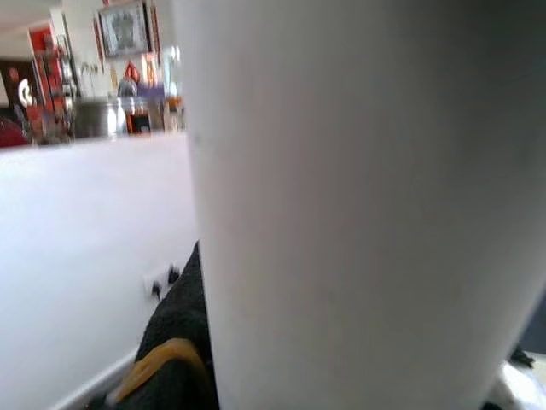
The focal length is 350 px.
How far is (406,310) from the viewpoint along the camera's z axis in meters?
0.06

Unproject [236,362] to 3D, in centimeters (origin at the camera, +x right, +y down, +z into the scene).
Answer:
(-0.8, 3.2, 6.9)

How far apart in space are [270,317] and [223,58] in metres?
0.04

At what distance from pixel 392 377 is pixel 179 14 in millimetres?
73

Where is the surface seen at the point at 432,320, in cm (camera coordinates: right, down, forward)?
(2.7, 2.0, 5.9)

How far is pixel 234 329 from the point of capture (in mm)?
67

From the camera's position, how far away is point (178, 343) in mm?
66

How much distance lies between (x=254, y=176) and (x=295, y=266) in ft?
0.06

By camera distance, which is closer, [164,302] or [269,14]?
[269,14]

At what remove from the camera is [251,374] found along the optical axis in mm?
68

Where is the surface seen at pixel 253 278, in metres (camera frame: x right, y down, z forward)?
(-0.004, 0.014, 0.061)

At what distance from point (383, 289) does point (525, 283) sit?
1.07 inches

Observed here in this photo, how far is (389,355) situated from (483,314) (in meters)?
0.02

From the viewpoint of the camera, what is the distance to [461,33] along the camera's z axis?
0.05 metres

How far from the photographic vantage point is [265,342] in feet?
0.21

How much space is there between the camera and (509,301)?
62 mm

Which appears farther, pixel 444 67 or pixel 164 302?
pixel 164 302

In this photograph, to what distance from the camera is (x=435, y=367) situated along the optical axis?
0.06 metres

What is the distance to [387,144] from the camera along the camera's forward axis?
1.94 inches
